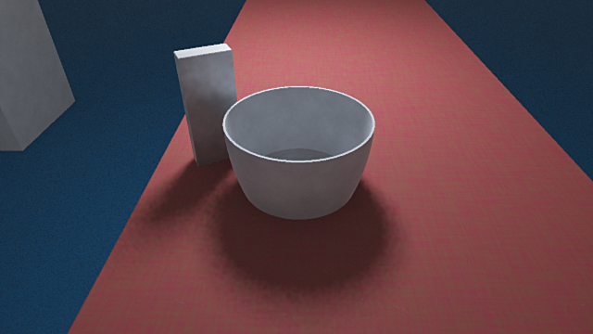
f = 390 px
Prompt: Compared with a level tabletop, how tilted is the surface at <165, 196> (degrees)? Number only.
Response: 0

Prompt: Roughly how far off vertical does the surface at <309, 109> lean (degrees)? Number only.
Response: 6

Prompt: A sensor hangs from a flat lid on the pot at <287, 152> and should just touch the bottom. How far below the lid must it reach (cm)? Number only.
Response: 9.3

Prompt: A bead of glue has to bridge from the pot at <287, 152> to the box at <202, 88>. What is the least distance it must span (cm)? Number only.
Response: 1.1

